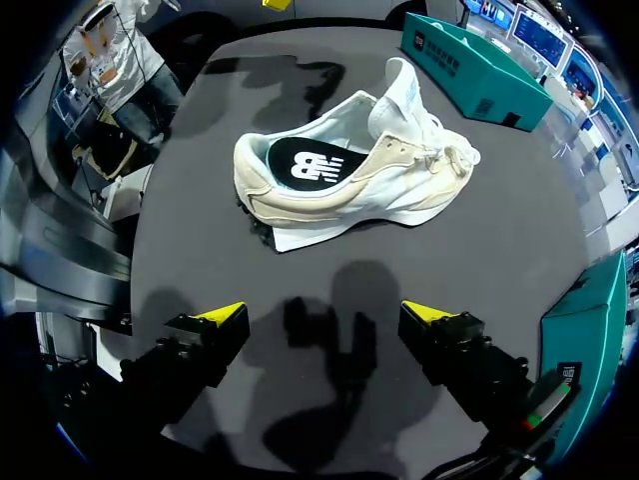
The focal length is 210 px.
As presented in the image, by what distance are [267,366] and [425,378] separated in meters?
0.172

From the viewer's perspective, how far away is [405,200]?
0.191m

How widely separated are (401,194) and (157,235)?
12.64 inches

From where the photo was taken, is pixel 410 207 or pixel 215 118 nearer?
pixel 410 207

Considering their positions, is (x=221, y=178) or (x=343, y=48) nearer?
(x=221, y=178)

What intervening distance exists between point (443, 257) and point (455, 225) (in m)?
0.049

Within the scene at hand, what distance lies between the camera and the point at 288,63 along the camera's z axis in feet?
1.287

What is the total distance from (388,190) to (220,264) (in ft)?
0.646

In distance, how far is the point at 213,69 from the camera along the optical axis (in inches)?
16.61

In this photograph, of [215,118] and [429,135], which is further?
[215,118]

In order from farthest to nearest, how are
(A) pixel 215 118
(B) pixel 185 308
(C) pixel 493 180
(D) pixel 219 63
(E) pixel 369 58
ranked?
1. (D) pixel 219 63
2. (E) pixel 369 58
3. (A) pixel 215 118
4. (C) pixel 493 180
5. (B) pixel 185 308

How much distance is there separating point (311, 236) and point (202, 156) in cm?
23.1

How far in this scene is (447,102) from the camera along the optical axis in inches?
13.04

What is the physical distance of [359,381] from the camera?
0.175 metres

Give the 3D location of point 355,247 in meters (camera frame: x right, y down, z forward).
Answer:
(0.034, 0.019, 0.227)

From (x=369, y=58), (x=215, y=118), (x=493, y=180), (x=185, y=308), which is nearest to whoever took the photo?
(x=185, y=308)

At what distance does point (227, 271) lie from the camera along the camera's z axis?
0.723ft

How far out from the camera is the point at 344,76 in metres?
0.357

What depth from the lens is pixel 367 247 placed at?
22.7cm

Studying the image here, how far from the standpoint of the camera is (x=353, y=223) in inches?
8.88

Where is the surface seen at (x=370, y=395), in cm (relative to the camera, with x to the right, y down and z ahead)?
(4.9, 17.2, 16.8)

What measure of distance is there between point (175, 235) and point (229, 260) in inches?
3.88

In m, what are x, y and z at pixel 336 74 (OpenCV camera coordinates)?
(0.027, -0.329, 0.361)
